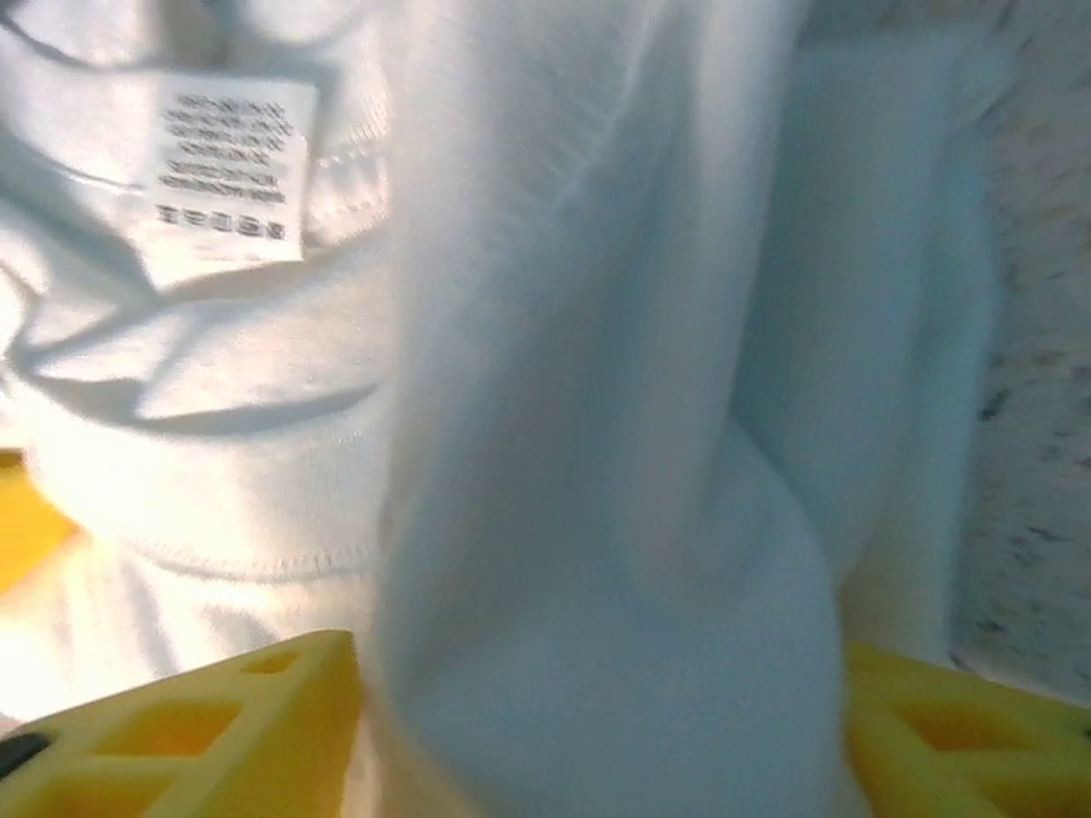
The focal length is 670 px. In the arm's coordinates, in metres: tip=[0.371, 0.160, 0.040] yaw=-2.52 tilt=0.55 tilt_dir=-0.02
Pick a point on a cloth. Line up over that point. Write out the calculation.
Cloth: pixel (467, 438)
Spot straight below the gripper: (557, 663)
Offset right in the picture ≈ -0.006 m
Offset up in the picture ≈ 0.033 m
Picture right, in the arm's axes = (cos(yaw), sin(yaw)) = (cos(-2.52), sin(-2.52)) = (-0.813, -0.582)
Picture up, in the arm's axes = (-sin(yaw), cos(yaw)) = (0.582, -0.813)
Move = offset right * picture right + offset up * picture up = -0.006 * (-0.813, -0.582) + 0.033 * (0.582, -0.813) = (0.024, -0.023) m
New position = tip + move = (0.371, 0.160) + (0.024, -0.023) = (0.395, 0.137) m
Distance to move = sqrt(0.024^2 + (-0.023)^2) = 0.033 m
Lined up to begin with (within 0.02 m)? 0.033 >= 0.02, so no
